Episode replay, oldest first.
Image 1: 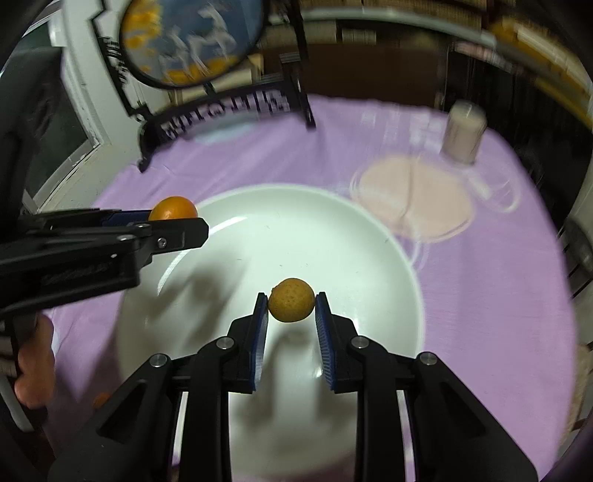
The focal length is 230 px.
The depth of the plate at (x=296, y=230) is 22.4 cm.
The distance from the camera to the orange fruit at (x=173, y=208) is 13.1 cm.
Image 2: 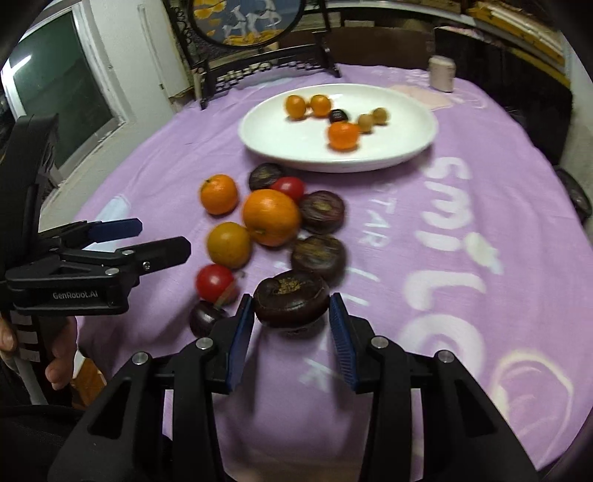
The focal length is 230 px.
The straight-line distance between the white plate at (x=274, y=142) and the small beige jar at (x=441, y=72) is 45.3 cm.
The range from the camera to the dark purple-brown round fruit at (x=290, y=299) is 11.0 cm.
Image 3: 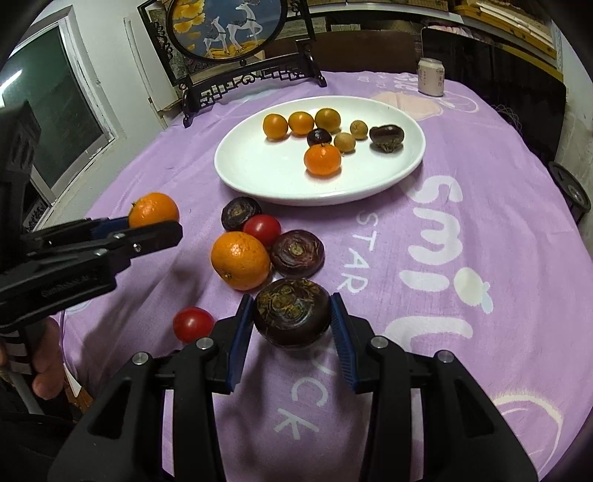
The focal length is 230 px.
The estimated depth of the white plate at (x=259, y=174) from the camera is 25.8 cm.
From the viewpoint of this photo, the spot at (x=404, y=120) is 24.4 cm away.
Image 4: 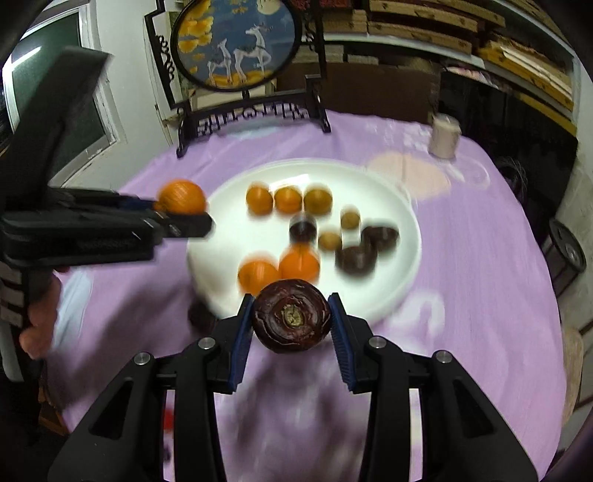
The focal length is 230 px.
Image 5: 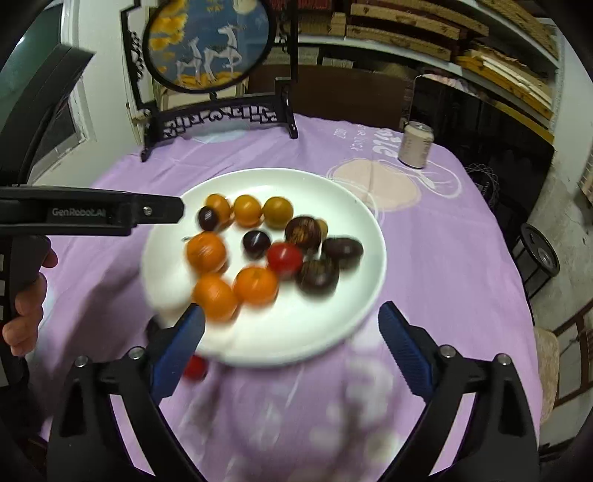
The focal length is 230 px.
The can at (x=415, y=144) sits 37.8 cm from the camera.
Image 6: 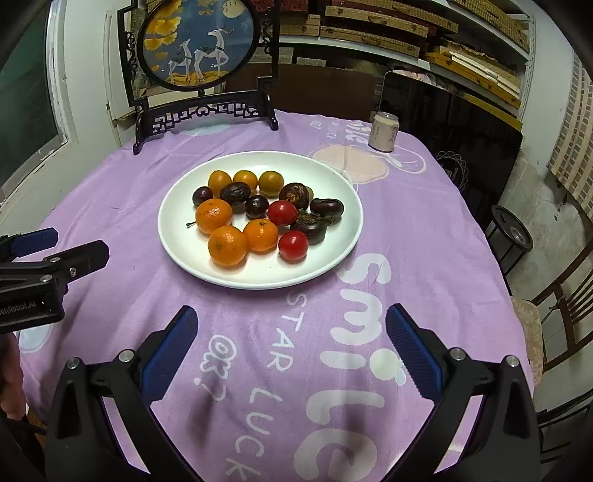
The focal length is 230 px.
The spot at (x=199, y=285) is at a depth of 22.4 cm.
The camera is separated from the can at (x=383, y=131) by 45.5 cm.
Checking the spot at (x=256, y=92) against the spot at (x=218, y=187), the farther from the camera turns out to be the spot at (x=256, y=92).
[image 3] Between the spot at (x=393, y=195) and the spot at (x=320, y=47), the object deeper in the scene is the spot at (x=320, y=47).
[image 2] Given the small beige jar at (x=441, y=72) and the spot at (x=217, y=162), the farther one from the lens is the small beige jar at (x=441, y=72).
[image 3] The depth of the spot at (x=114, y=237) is 9.5 cm.
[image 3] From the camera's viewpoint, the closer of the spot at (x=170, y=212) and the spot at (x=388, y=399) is the spot at (x=388, y=399).
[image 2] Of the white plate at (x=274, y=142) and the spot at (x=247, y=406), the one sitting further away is the white plate at (x=274, y=142).
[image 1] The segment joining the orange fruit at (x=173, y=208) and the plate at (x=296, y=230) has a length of 12.3 cm.
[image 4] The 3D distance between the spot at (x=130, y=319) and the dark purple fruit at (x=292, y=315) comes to 22.1 cm.
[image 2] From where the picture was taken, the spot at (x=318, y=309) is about 10.9 cm away.
